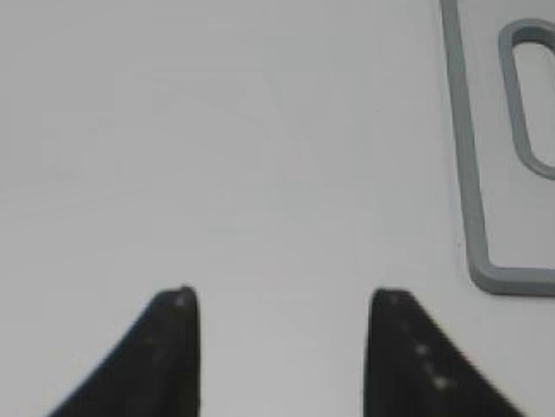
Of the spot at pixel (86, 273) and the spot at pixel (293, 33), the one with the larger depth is the spot at pixel (293, 33).
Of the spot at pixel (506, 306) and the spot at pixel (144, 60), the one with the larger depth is the spot at pixel (144, 60).
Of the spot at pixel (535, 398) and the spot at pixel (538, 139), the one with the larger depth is the spot at pixel (538, 139).
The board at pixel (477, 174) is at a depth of 41 cm.
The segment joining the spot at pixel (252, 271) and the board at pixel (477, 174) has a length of 12 cm.
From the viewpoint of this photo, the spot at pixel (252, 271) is 39 cm away.
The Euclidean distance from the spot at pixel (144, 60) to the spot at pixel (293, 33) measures 9 cm.
